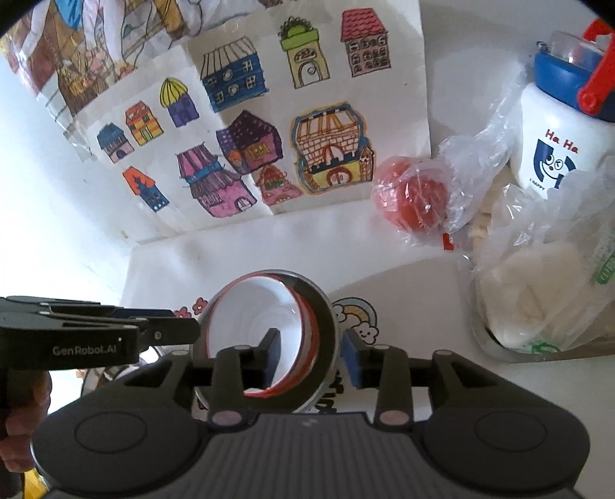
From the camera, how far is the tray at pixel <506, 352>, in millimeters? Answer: 170
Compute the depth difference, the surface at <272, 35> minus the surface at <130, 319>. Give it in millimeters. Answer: 33
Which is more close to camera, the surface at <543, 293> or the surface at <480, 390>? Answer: surface at <480, 390>
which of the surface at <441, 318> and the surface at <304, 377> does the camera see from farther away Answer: surface at <441, 318>
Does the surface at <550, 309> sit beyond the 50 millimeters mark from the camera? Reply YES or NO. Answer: YES
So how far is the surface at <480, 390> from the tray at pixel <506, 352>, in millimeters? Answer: 153
